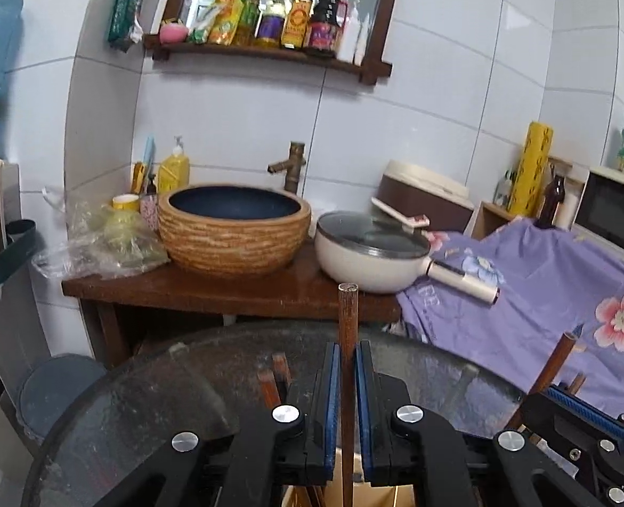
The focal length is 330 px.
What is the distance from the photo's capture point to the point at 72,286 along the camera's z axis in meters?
0.594

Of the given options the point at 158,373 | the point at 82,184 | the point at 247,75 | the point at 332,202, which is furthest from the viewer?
the point at 332,202

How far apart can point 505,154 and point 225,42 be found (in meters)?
1.089

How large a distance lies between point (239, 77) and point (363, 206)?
1.986 ft

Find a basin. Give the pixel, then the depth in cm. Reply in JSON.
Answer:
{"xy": [234, 228], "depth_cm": 63.5}

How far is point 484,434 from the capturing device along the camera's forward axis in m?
0.385

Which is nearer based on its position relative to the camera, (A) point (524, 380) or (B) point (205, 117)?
(A) point (524, 380)

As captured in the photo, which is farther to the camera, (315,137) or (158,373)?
(315,137)

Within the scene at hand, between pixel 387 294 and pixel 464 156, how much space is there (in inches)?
26.69

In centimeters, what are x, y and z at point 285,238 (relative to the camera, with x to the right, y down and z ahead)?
(-5.7, -3.2, 71.1)

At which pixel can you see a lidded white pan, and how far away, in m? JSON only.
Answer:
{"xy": [374, 252], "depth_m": 0.683}

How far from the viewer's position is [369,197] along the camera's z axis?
1.106 metres

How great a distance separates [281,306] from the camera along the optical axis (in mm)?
664

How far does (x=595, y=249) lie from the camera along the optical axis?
681mm

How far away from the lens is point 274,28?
0.770m

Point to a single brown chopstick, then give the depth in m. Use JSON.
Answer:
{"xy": [348, 329], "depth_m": 0.124}

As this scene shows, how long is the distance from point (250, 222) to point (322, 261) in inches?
8.12

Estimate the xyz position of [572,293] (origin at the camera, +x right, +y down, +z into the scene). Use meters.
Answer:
(0.700, 0.103, 0.675)

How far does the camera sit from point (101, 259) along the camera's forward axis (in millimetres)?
646

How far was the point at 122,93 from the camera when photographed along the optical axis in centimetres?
75.6
